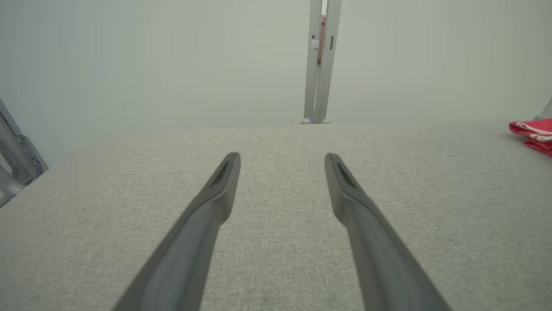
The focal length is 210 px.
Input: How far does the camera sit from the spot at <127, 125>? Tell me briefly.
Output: The depth of the spot at <127, 125> is 0.711m.
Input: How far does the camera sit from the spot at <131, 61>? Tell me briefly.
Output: The depth of the spot at <131, 61> is 0.607m.
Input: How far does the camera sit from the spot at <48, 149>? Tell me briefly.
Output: The depth of the spot at <48, 149> is 0.731m.
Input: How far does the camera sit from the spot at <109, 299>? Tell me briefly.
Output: The depth of the spot at <109, 299> is 0.160m.
